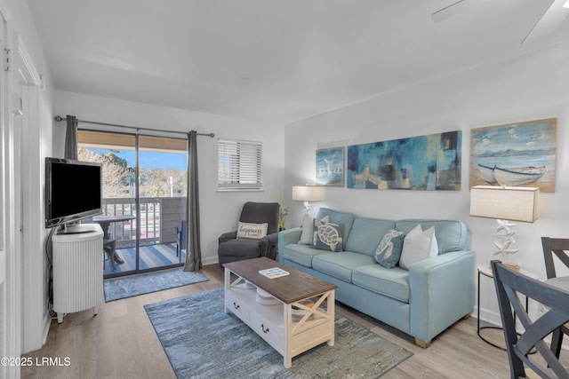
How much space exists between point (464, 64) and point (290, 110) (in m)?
2.38

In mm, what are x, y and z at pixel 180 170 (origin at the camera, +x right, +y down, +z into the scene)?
(-1646, -294, 4488)

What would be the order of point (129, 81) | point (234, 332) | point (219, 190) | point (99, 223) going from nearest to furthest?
point (234, 332)
point (129, 81)
point (99, 223)
point (219, 190)

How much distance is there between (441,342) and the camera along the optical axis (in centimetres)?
241

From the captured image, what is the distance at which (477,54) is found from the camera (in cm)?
254

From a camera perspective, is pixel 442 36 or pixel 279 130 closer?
pixel 442 36

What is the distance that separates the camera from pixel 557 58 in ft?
7.72

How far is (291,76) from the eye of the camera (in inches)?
122

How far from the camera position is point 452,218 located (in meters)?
3.02

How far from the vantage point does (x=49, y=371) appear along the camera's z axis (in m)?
2.04

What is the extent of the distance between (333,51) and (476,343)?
2776mm

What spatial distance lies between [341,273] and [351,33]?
7.23 feet

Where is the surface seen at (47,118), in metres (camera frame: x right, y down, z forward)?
(-2.37, -0.71, 2.86)

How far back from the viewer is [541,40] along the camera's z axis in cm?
231

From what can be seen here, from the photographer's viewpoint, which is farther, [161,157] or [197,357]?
[161,157]

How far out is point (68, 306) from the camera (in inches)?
104

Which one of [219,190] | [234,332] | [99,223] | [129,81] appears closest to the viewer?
[234,332]

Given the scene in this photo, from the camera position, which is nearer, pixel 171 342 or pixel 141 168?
pixel 171 342

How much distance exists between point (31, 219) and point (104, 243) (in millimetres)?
1758

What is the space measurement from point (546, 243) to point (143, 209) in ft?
14.5

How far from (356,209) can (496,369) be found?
2288 millimetres

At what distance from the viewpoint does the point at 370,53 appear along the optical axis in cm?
253

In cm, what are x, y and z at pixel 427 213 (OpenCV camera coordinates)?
(162, 27, 323)
